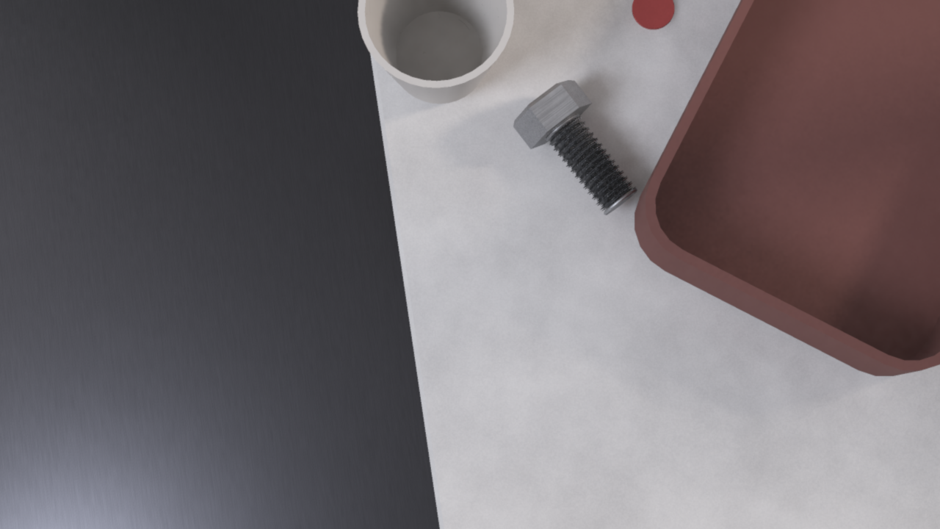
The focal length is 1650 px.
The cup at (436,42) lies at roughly 782 millimetres from the camera.
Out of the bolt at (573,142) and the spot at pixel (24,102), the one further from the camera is the spot at pixel (24,102).
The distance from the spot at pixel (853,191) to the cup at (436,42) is 208 millimetres.
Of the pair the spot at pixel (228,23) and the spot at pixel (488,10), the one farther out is the spot at pixel (228,23).
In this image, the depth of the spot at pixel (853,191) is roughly 773 millimetres.
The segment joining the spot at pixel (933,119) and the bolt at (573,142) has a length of 172 millimetres.
